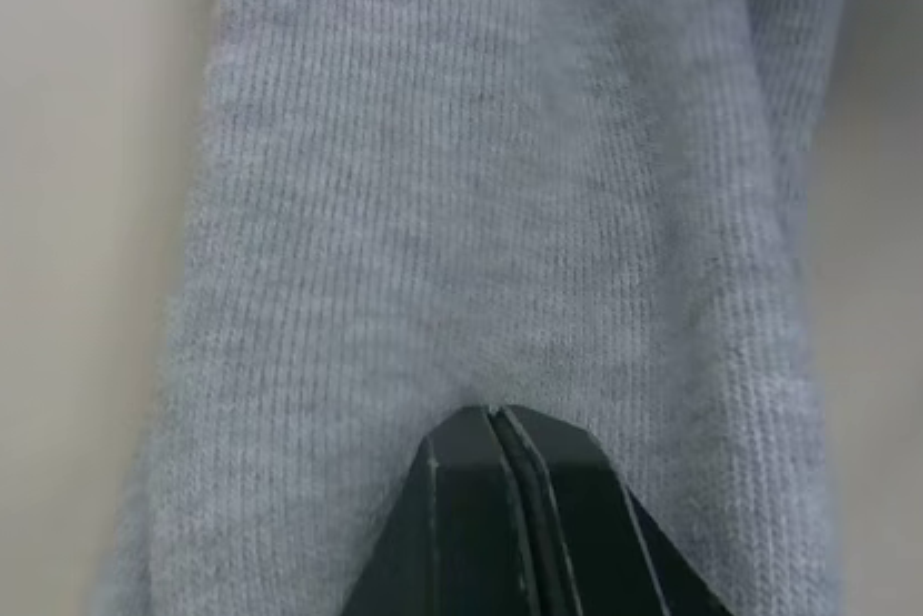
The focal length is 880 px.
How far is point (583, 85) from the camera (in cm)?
10.9
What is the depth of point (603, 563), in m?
0.07
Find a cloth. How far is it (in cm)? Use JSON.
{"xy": [514, 92], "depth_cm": 10.5}
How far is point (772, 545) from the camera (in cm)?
8.5
